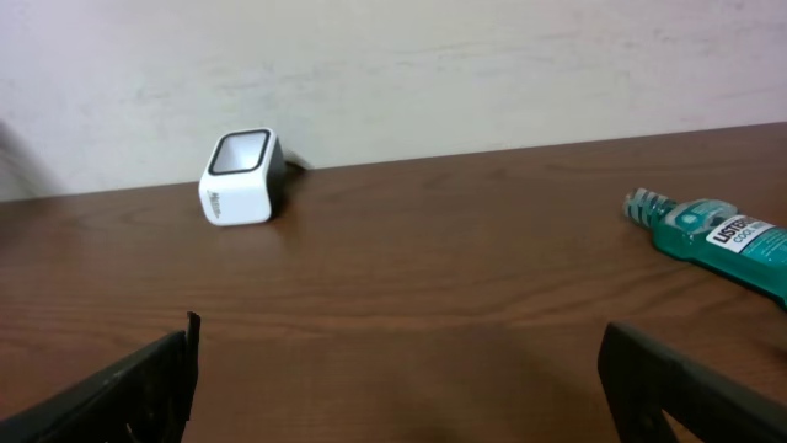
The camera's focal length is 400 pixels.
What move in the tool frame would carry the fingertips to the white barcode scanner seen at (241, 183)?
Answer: 17.9 cm to the left, 8.7 cm down, 37.6 cm forward
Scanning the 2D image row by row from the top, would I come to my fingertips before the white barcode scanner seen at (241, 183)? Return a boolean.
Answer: false
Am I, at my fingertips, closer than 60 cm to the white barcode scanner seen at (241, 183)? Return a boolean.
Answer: true
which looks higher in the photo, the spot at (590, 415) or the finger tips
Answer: the finger tips
